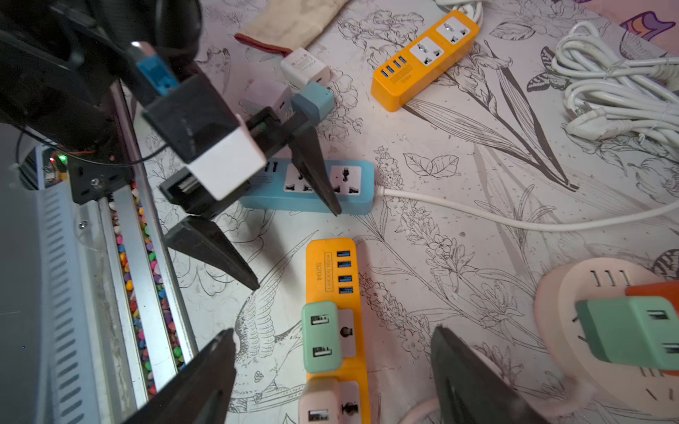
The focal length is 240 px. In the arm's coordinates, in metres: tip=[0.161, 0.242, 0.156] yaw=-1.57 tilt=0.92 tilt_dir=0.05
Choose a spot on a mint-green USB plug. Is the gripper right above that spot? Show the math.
Mint-green USB plug: pixel (321, 343)
Spot straight below the gripper: (341, 340)
Error right in the picture ~ -0.013 m
Error up in the picture ~ -0.002 m
Picture right, in the arm's axes = (cos(yaw), sin(yaw)) = (cos(-1.57), sin(-1.57)) = (0.001, -1.000)
Picture up, in the arm's axes = (-sin(yaw), cos(yaw)) = (1.000, 0.001)
Move = error right * picture right + error up * picture up = -0.013 * (0.001, -1.000) + (-0.002) * (1.000, 0.001) = (-0.002, 0.013) m
Goal = tip + move = (0.161, 0.242) + (-0.002, 0.013) = (0.159, 0.255) m
Length of the move = sqrt((-0.002)**2 + 0.013**2) = 0.013 m
Lined up (within 0.02 m)? 0.013 < 0.02, so yes
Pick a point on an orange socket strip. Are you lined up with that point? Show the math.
Orange socket strip: pixel (442, 46)
Spot straight below the gripper: (341, 340)
Error right in the picture ~ 0.134 m
Error up in the picture ~ 0.326 m
Picture right, in the arm's axes = (cos(yaw), sin(yaw)) = (cos(-1.57), sin(-1.57)) = (0.001, -1.000)
Picture up, in the arm's axes = (-sin(yaw), cos(yaw)) = (1.000, 0.001)
Move = error right * picture right + error up * picture up = 0.134 * (0.001, -1.000) + 0.326 * (1.000, 0.001) = (0.326, -0.134) m
Goal = tip + move = (0.161, 0.242) + (0.326, -0.134) = (0.487, 0.108) m
Length of the move = sqrt(0.326**2 + (-0.134)**2) = 0.352 m
Lined up (within 0.02 m)? 0.352 >= 0.02, so no
